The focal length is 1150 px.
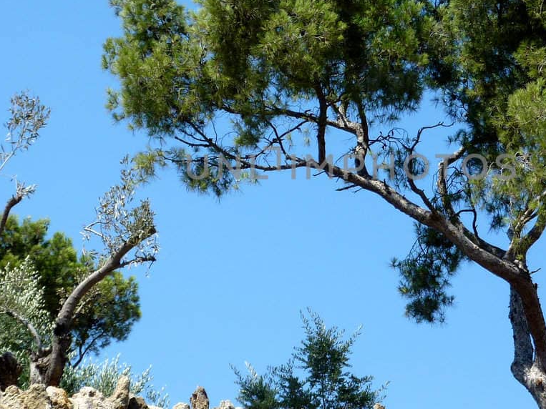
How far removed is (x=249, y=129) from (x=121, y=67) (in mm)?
1650

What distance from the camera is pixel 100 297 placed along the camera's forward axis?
17440mm

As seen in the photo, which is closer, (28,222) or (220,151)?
(220,151)

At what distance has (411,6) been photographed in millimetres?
12652

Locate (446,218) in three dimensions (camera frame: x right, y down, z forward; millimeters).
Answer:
(1815, 146, 11967)

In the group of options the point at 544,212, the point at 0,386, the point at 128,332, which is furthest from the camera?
the point at 128,332

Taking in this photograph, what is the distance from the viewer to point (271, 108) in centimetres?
1254

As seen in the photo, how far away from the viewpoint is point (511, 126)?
12.1 m

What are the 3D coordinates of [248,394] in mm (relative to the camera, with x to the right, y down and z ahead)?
(-287, 2283, 13977)

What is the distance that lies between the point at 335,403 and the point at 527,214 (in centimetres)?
365

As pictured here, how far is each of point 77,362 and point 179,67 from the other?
542cm

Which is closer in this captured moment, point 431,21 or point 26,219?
point 431,21

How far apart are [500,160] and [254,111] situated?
271cm

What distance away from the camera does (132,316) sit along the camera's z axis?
718 inches

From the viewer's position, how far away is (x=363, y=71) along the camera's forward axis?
1246 cm

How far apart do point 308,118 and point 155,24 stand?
7.65ft

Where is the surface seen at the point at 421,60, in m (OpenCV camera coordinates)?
(1.62, -1.57, 12.41)

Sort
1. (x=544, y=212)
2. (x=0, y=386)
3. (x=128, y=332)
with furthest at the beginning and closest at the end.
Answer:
(x=128, y=332) → (x=544, y=212) → (x=0, y=386)

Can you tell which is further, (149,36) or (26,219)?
(26,219)

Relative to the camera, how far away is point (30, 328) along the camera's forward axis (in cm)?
1203

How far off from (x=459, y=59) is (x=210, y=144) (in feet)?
9.87

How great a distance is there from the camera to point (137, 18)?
13650 mm

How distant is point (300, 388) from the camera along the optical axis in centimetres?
1404
